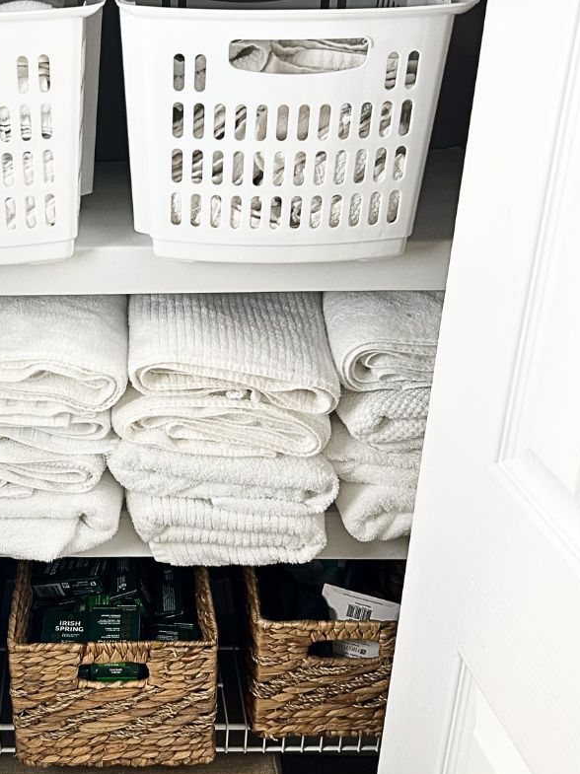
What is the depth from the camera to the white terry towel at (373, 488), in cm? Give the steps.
Opposite edges: (336, 418), (407, 536)
Real size across the line of sight ≈ 15.0 cm
Size in pixels = √((407 - 336)² + (536 - 418)²) = 138 px
Focal length ≈ 1040 px
Distance from the camera = focal length × real size / size in pixels = 1040 × 15.0 / 138 = 113.0 cm
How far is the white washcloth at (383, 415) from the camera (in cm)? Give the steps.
Opposite edges: (336, 414), (428, 408)
Real size across the line of sight ≈ 9.8 cm
Size in pixels = √((428 - 336)² + (414 - 408)²) = 92 px
Distance from the camera = focal length × real size / size in pixels = 1040 × 9.8 / 92 = 110.8 cm
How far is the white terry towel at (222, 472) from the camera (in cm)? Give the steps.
Opposite edges: (108, 467), (339, 484)
Real size across the line of sight ≈ 25.0 cm
Size in pixels = √((339 - 108)² + (484 - 467)²) = 232 px
Distance from the camera = focal length × real size / size in pixels = 1040 × 25.0 / 232 = 112.1 cm
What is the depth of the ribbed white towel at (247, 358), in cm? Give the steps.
Opposite edges: (127, 356), (332, 357)
Real size across the line of sight ≈ 21.4 cm
Size in pixels = √((332 - 127)² + (357 - 356)²) = 205 px
Distance from the camera = focal length × real size / size in pixels = 1040 × 21.4 / 205 = 108.6 cm
